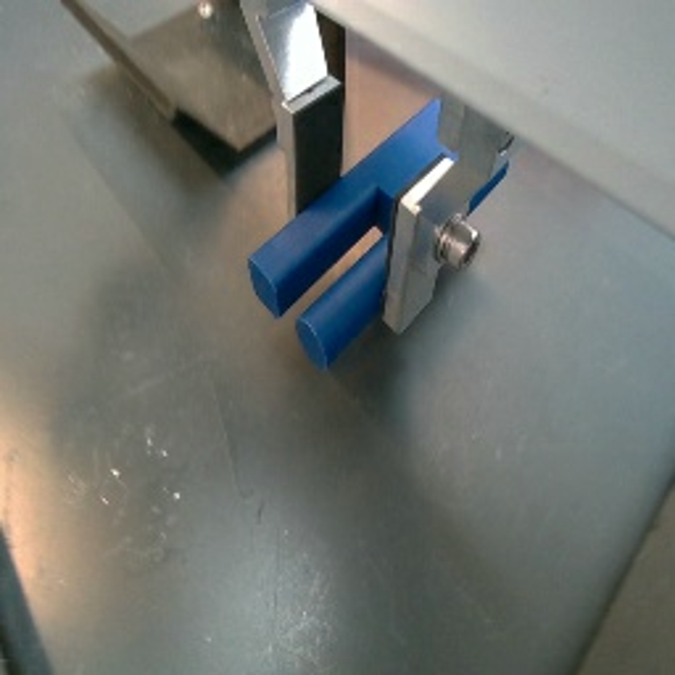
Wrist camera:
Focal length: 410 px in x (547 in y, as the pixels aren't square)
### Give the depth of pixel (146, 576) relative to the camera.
130 millimetres.

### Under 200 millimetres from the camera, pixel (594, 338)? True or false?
True.

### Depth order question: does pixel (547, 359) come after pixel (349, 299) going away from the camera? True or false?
True.

